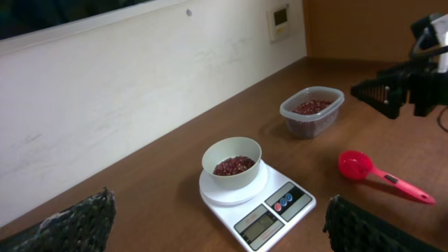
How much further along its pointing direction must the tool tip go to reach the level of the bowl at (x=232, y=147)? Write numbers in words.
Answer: Thirty-six centimetres
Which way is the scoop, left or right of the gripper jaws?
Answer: Right
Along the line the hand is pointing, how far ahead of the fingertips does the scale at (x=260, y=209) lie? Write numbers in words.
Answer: Twenty-three centimetres
